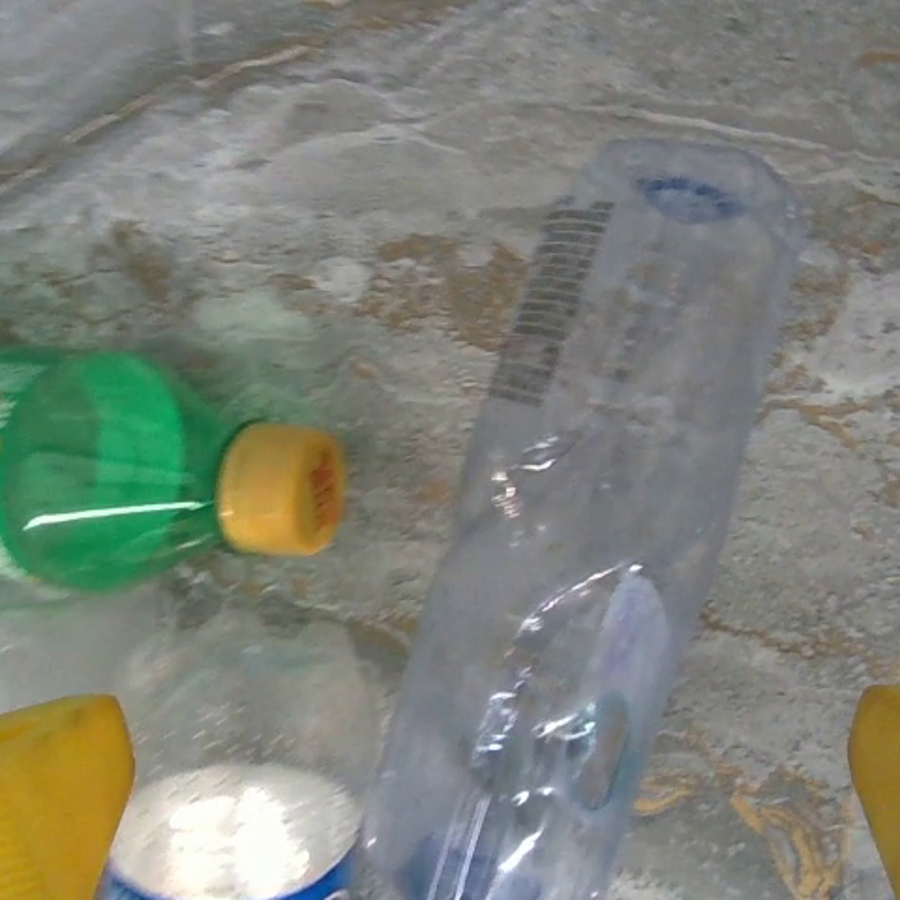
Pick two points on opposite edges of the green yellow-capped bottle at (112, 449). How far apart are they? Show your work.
Physical size ~ 5.7 cm
Edges: (107, 588), (116, 352)
Apparent size = sqrt((116 - 107)**2 + (588 - 352)**2) = 236 px
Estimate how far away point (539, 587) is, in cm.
13.9
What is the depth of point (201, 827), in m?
0.148
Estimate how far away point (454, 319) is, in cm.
19.5
